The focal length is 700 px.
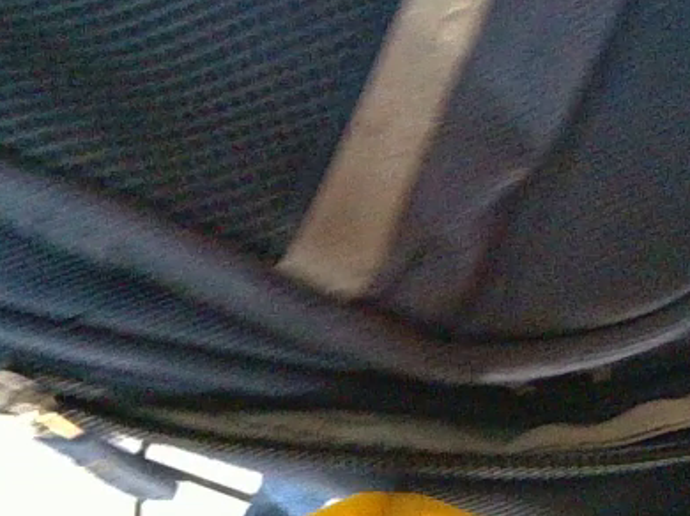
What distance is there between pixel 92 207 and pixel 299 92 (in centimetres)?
2.6

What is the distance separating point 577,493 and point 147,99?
0.079 metres

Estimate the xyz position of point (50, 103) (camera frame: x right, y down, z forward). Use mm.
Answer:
(-31, -17, 76)

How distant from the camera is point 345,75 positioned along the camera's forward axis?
0.258ft

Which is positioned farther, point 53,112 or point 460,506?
point 460,506

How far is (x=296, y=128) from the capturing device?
0.080 meters

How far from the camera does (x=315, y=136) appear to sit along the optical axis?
8.0 centimetres

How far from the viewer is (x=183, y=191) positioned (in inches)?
3.15

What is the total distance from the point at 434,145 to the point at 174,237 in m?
0.031

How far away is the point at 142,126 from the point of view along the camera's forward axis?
7.8cm

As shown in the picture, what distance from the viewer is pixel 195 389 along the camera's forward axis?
0.322ft

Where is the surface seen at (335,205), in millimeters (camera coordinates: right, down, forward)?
(-1, -6, 81)

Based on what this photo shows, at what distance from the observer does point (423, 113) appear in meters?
0.080

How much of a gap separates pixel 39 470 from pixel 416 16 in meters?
0.256

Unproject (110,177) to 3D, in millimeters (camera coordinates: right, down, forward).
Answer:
(-26, -9, 78)

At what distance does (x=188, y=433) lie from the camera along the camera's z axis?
98 millimetres

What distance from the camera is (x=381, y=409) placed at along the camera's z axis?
0.324ft

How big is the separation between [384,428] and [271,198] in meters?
0.038

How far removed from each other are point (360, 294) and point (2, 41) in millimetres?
47
